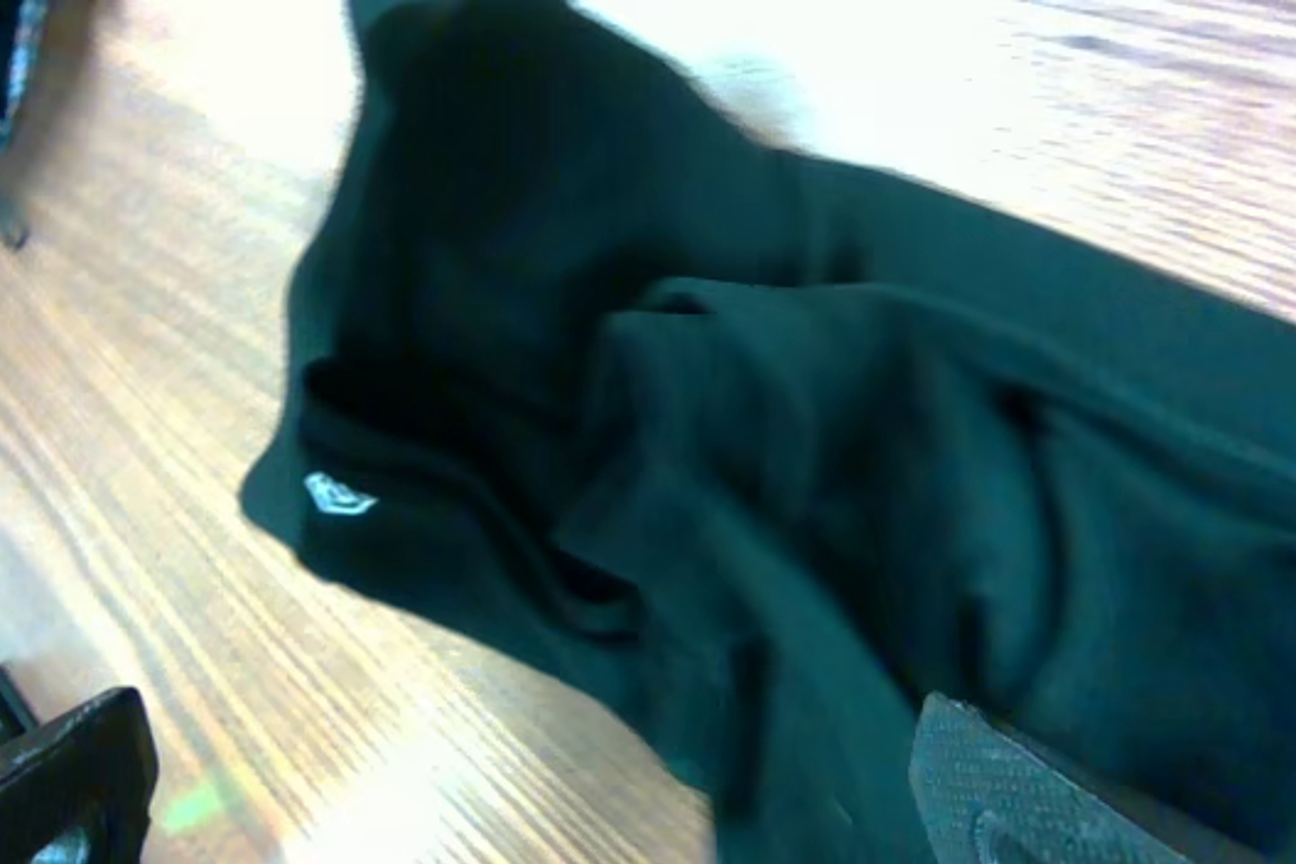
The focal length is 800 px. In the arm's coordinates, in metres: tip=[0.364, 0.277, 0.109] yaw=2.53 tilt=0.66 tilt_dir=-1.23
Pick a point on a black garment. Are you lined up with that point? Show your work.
Black garment: pixel (879, 492)
Where the gripper would land if lowered straight down: (815, 555)
Offset right in the picture ≈ 0.018 m
Offset up in the picture ≈ 0.018 m
Picture right, in the arm's axes = (cos(yaw), sin(yaw)) = (cos(2.53), sin(2.53)) = (-0.819, 0.574)
Picture up, in the arm's axes = (-sin(yaw), cos(yaw)) = (-0.574, -0.819)
Move = offset right × picture right + offset up × picture up = 0.018 × (-0.819, 0.574) + 0.018 × (-0.574, -0.819) = (-0.025, -0.004) m
Goal = tip + move = (0.364, 0.277) + (-0.025, -0.004) = (0.339, 0.273) m
Distance to move = √((-0.025)² + (-0.004)²) = 0.025 m
Lined up (within 0.02 m)? 0.025 ≥ 0.02, so no
